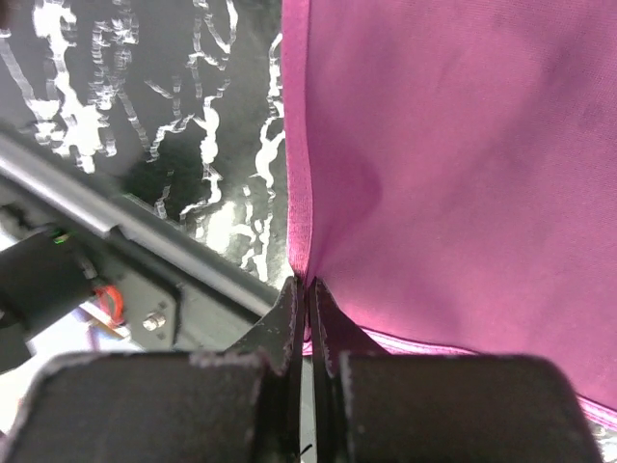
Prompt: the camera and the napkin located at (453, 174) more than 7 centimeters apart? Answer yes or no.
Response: Yes.

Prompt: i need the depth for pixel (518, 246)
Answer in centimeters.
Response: 14.4 centimeters.

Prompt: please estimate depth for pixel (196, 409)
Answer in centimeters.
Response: 3.1 centimeters.

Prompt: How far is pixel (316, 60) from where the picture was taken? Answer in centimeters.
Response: 13.9 centimeters.

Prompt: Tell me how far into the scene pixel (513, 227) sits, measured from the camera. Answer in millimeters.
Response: 141 millimeters.

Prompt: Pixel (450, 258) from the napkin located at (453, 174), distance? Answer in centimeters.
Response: 3.7 centimeters.

